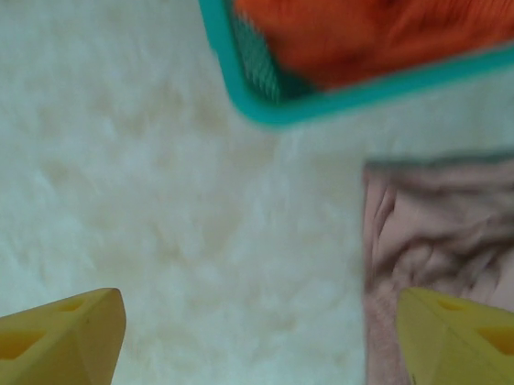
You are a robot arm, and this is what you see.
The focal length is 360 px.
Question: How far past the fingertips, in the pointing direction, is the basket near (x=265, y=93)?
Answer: about 17.7 cm

